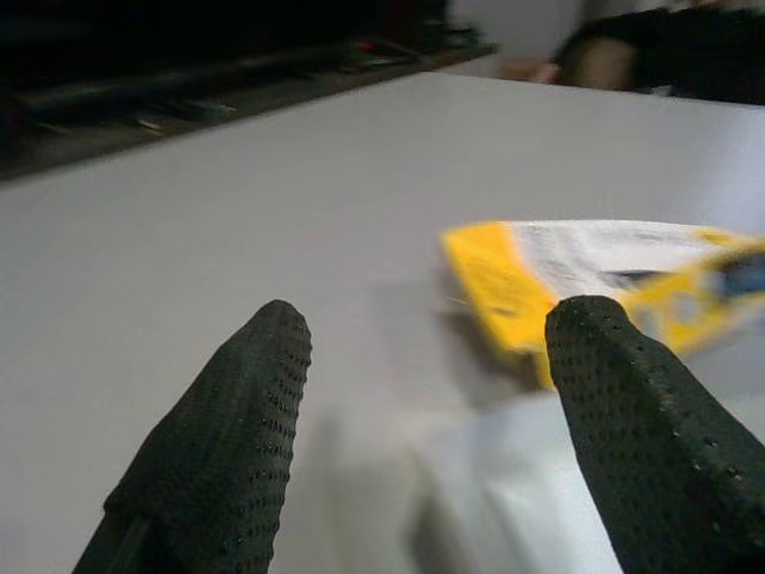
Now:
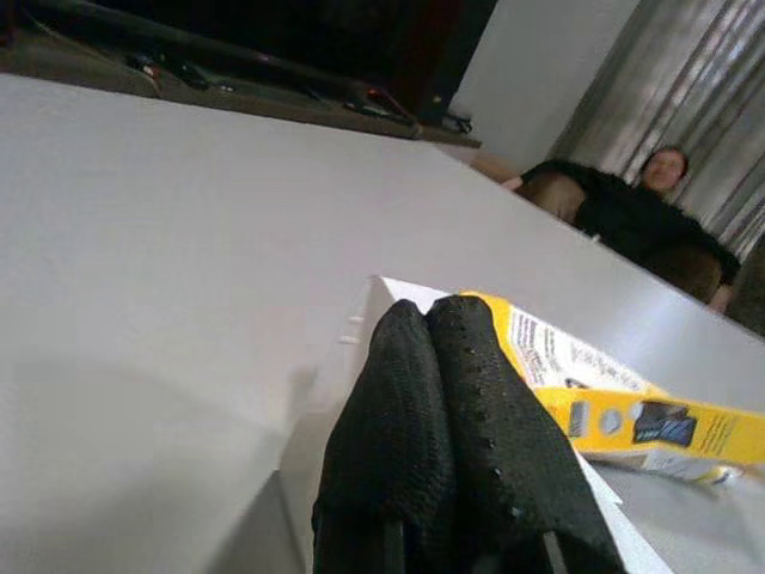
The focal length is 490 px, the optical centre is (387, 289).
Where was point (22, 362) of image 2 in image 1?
[13, 461]
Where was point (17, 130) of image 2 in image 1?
[11, 237]
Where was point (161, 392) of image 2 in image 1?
hidden
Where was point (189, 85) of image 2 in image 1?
[188, 121]
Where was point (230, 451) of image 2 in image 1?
hidden
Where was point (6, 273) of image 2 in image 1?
[0, 378]
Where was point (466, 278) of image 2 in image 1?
[481, 200]
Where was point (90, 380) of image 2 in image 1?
[77, 457]
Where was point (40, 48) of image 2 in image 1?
[54, 148]
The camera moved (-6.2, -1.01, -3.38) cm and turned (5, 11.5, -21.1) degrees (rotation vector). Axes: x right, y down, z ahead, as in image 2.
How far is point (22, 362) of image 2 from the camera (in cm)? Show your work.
Match in image 1: (13, 461)
Lens distortion: small
With the camera's turn undone = (13, 461) rotated by (-5, -11.5, 21.1) degrees = (-246, 348)
Shift in x = -246 - 22 = -268 px
Pixels from centre = -246 - 387 = -633 px
Depth = (focal length * move right - pixels from centre * move ahead) / shift = (490 * (-6.2) - (-633) * (-3.38)) / (-268) = (-3038 - 2139.54) / (-268) = -5177.54 / (-268) = 19.3 cm
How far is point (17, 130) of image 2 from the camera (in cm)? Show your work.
Match in image 1: (11, 237)
Lens distortion: small
With the camera's turn undone = (11, 237) rotated by (-5, -11.5, 21.1) degrees = (-116, 99)
Shift in x = -116 - 17 = -133 px
Pixels from centre = -116 - 387 = -503 px
Depth = (focal length * move right - pixels from centre * move ahead) / shift = (490 * (-6.2) - (-503) * (-3.38)) / (-133) = (-3038 - 1700.14) / (-133) = -4738.14 / (-133) = 35.6 cm
